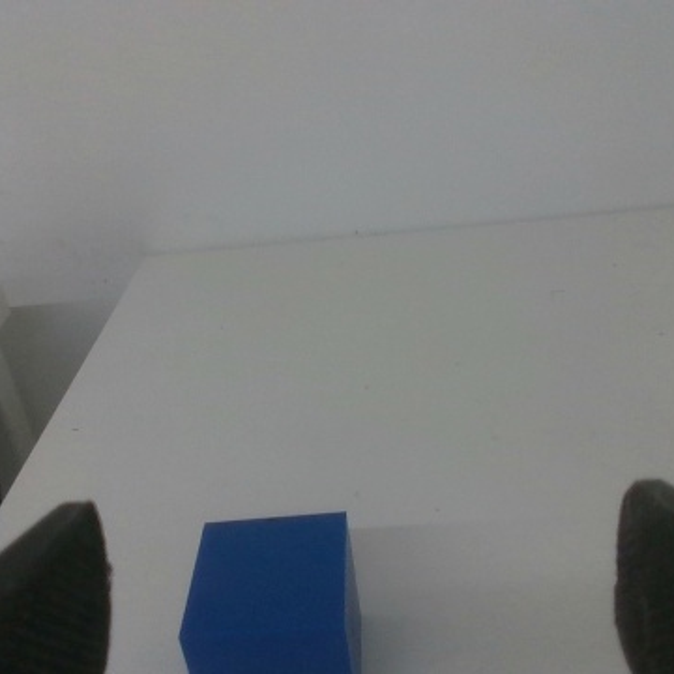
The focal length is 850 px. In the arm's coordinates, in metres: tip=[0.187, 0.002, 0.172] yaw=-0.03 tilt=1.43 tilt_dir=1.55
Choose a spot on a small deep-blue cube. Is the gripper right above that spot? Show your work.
Small deep-blue cube: pixel (270, 590)
Where the gripper would land: below the picture
Error right in the picture ≈ -0.037 m
Error up in the picture ≈ 0.108 m
Picture right, in the arm's axes = (cos(yaw), sin(yaw)) = (cos(-0.03), sin(-0.03)) = (1.000, -0.030)
Picture up, in the arm's axes = (-sin(yaw), cos(yaw)) = (0.030, 1.000)
Move = error right × picture right + error up × picture up = -0.037 × (1.000, -0.030) + 0.108 × (0.030, 1.000) = (-0.034, 0.109) m
Target = tip + move = (0.187, 0.002) + (-0.034, 0.109) = (0.153, 0.111) m
Distance to move = √((-0.034)² + 0.109²) = 0.114 m
Lined up (within 0.02 m)? 0.114 ≥ 0.02, so no
